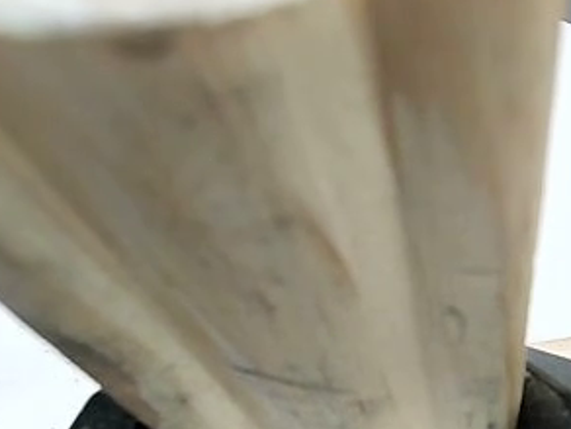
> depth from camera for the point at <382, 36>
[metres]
Relative to the camera, the point at <382, 36> sits at a depth of 0.038 m.
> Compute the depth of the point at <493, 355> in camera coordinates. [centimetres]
The camera is separated from the point at <493, 355> by 5.9 cm.
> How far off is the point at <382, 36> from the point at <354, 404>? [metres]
The vector from the point at <354, 404> to the point at <382, 36> has a length of 0.038 m.
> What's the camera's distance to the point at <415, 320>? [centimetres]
The distance from the camera to the point at <415, 320> is 5.5 cm.
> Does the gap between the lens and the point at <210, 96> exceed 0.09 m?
nope
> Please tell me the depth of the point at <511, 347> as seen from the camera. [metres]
The distance from the camera to the point at <511, 347> is 0.059 m.
